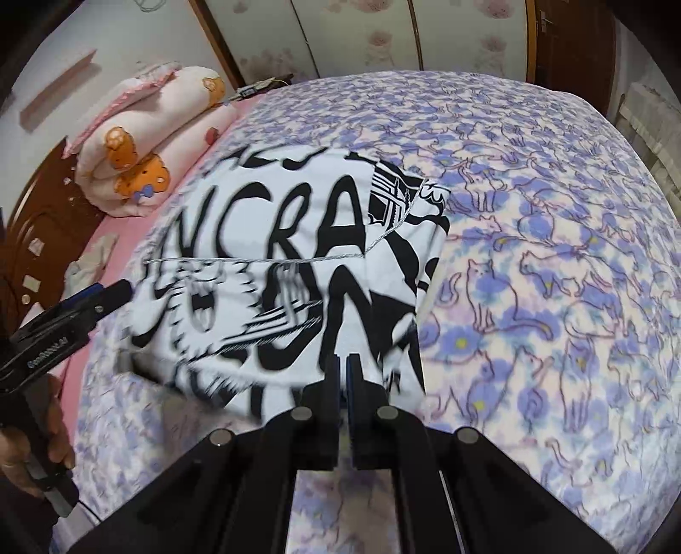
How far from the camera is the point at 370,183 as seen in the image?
225 mm

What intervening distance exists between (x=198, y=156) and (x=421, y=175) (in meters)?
0.782

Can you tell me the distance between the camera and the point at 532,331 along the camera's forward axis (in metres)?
0.244

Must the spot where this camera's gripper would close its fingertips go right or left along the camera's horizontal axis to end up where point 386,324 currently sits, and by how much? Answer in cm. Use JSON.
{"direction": "right", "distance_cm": 3.0}

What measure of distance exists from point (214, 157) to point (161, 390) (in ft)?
2.263

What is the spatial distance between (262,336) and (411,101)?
29.48 inches

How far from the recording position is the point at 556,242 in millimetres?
282

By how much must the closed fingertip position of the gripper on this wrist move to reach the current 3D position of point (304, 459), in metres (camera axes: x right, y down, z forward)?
(-0.013, 0.017, -0.058)

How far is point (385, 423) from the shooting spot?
2.97 inches

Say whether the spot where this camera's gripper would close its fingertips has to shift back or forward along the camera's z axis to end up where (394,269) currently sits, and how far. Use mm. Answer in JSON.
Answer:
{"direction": "forward", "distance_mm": 65}

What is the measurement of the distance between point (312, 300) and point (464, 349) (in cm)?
18.0

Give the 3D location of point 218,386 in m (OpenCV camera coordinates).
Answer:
(-0.094, 0.071, 0.175)

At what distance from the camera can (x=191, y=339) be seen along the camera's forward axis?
19.2 cm

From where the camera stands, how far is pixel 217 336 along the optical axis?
0.194 metres

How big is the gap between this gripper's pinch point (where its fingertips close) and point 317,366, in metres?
0.049

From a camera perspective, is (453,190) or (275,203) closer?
(275,203)

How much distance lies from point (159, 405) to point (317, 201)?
1.286 ft

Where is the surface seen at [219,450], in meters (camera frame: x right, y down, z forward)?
(-0.036, 0.046, 0.060)

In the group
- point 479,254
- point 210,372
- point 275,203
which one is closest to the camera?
point 210,372

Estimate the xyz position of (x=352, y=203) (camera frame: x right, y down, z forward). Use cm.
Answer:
(1.0, -8.0, 22.4)

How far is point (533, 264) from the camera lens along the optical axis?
28.0cm

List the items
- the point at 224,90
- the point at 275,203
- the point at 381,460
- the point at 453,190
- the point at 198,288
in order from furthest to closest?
1. the point at 224,90
2. the point at 453,190
3. the point at 275,203
4. the point at 198,288
5. the point at 381,460

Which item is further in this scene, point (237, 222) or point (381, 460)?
point (237, 222)

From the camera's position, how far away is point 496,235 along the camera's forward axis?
0.315 m

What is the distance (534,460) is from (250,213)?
1.315 feet

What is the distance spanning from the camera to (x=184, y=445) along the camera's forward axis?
284mm

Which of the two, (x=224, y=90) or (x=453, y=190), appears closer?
(x=453, y=190)
